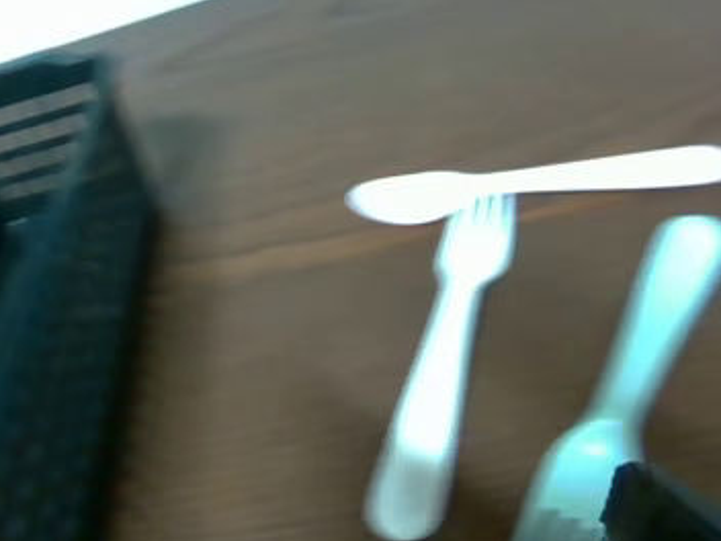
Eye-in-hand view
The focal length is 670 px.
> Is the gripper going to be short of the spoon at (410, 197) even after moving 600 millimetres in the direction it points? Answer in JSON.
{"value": false}
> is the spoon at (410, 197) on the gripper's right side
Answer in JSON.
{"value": true}
